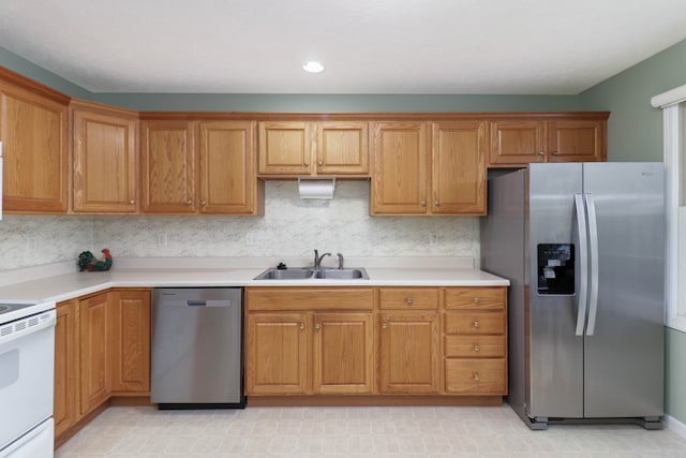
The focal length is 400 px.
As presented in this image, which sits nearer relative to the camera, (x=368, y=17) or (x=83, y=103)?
(x=368, y=17)

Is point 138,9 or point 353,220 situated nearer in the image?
point 138,9

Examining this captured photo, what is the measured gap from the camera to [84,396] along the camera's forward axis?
2463mm

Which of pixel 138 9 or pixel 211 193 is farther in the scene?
pixel 211 193

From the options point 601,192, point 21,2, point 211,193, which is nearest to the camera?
point 21,2

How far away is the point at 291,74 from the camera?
298cm

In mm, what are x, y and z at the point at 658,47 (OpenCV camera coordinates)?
(2011, -1154, 2535)

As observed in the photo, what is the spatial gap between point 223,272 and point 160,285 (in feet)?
1.76

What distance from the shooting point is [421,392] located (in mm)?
2807

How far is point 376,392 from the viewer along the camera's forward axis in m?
2.81

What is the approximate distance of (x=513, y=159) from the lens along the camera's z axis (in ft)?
10.3

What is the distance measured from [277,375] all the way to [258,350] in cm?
22

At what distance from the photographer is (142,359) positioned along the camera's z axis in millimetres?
2771

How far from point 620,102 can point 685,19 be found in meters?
0.83

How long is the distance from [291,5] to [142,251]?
245 centimetres

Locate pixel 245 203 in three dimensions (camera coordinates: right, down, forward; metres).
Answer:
(-0.77, -0.20, 3.14)

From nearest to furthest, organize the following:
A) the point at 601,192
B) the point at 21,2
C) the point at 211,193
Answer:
the point at 21,2 < the point at 601,192 < the point at 211,193

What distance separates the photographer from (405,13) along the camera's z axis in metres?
2.12

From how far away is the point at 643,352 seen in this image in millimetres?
2502

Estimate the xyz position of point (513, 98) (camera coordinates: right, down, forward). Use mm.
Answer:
(1462, -1118, 3402)

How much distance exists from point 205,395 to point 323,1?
100 inches

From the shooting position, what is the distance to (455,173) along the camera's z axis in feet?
10.3

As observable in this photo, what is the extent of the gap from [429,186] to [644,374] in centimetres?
186
